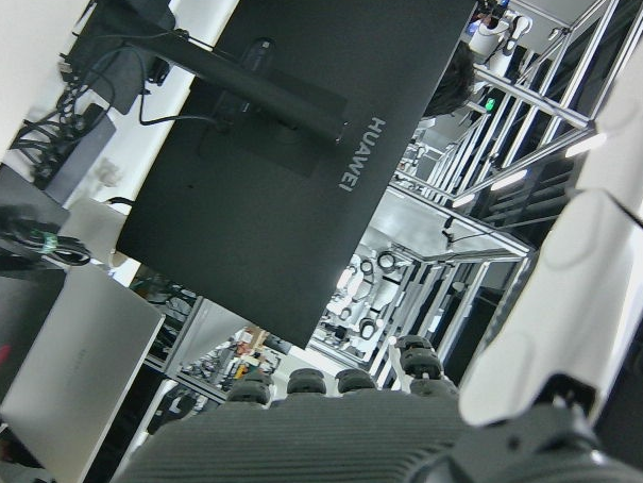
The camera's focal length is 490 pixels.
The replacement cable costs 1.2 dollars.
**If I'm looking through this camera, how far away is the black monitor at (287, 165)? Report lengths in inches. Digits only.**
26.5

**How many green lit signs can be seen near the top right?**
Just one

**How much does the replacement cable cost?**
1.2 dollars

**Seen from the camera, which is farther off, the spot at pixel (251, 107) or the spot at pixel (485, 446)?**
spot at pixel (251, 107)

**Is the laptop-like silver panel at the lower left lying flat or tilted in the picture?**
It appears tilted in the picture.

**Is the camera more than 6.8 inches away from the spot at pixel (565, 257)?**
No.

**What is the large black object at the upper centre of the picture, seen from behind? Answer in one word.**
Monitor

